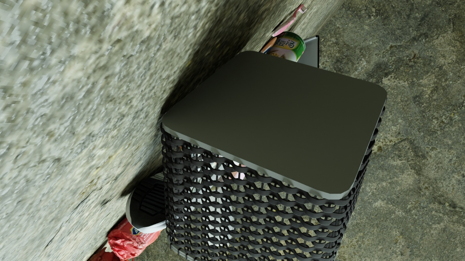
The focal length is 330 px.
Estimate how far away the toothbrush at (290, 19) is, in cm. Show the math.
Edges: (273, 36), (304, 6)
True size across the line of sight ≈ 8.8 cm
Size in the image = √((304 - 273)² + (36 - 6)²) = 43 px
Depth = focal length × true size / size in the image = 330 × 8.8 / 43 = 67.5 cm
